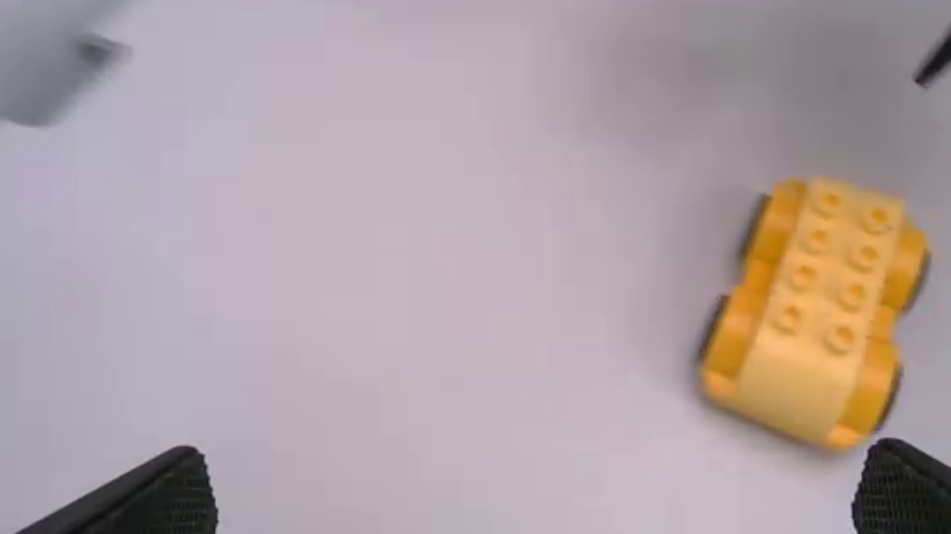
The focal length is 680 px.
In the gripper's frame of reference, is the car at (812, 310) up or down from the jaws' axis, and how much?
4.2 cm down.
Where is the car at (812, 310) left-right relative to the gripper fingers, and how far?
8.8 cm right.
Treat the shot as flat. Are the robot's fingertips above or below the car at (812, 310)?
Below.
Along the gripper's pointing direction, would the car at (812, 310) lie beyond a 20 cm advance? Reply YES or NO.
NO.
